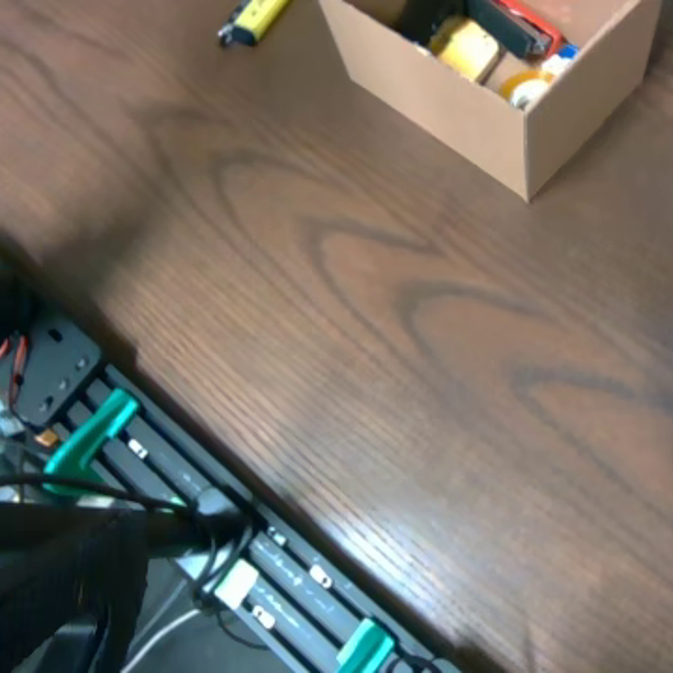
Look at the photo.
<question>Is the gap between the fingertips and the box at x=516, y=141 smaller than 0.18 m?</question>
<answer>nope</answer>
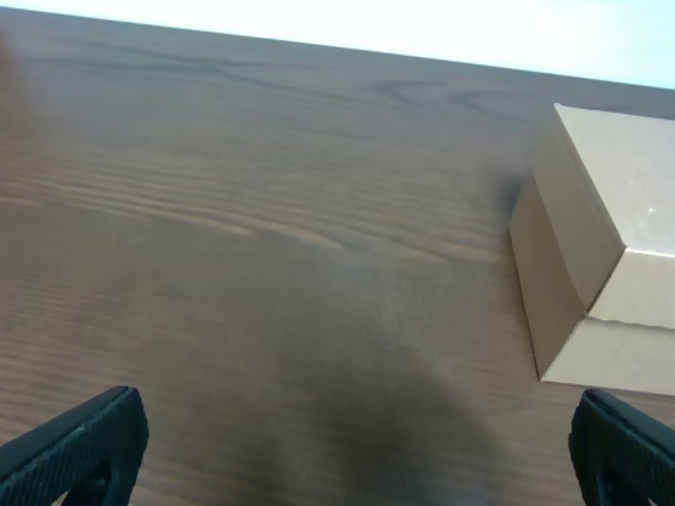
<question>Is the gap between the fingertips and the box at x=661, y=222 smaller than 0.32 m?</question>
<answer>yep</answer>
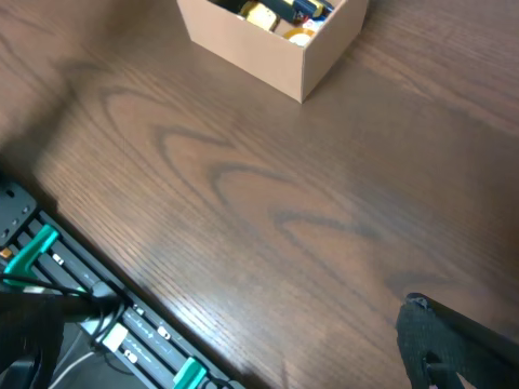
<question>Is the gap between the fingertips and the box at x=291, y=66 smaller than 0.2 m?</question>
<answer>nope</answer>
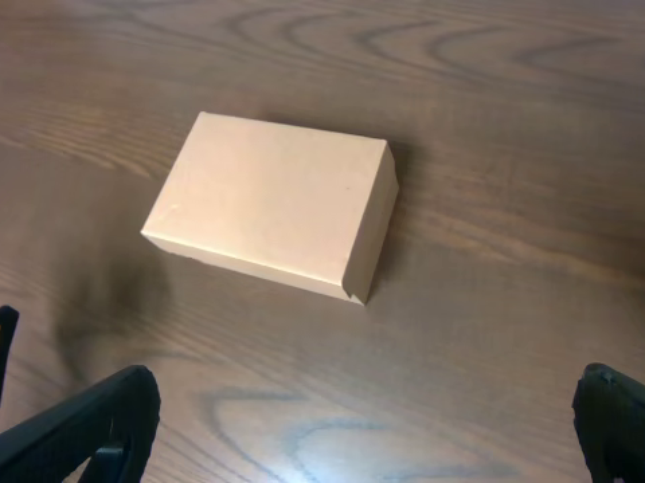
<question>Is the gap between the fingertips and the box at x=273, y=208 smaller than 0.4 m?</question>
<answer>yep</answer>
